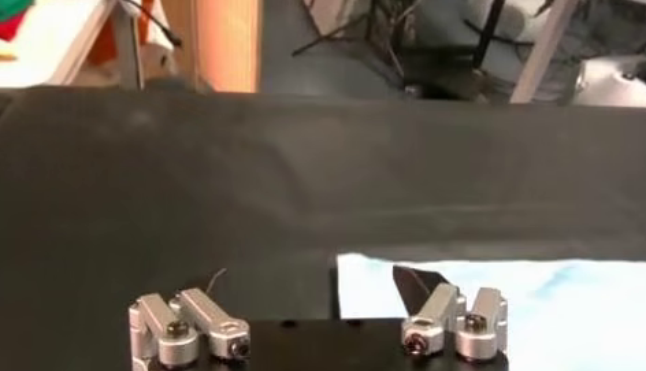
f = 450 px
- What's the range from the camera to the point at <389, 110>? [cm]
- Roughly 44 cm
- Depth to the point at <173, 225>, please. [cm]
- Roughly 30 cm
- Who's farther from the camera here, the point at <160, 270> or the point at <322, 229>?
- The point at <322, 229>
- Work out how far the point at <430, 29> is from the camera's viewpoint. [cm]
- Roughly 281 cm
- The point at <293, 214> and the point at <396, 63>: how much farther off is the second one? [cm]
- Roughly 186 cm
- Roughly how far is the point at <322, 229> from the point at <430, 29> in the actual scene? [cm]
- Roughly 277 cm
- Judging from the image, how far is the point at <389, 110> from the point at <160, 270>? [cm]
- Roughly 27 cm
